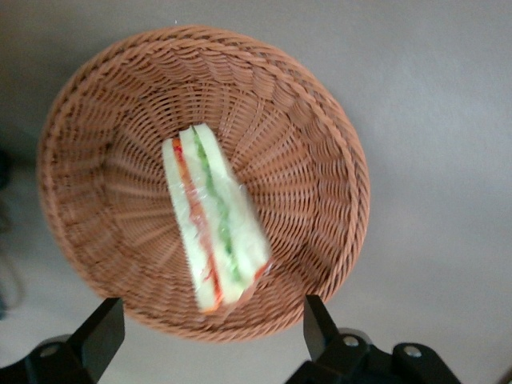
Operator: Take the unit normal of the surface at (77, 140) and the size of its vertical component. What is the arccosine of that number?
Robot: approx. 63 deg
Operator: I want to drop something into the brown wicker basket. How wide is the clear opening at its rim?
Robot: approx. 27 centimetres
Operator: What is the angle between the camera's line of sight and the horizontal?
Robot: approx. 70 deg
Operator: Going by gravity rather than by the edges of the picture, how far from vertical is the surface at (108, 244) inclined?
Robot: approx. 33 deg
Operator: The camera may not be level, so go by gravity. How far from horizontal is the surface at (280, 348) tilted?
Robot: approx. 0 deg
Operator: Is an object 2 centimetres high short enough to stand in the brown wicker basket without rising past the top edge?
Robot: yes
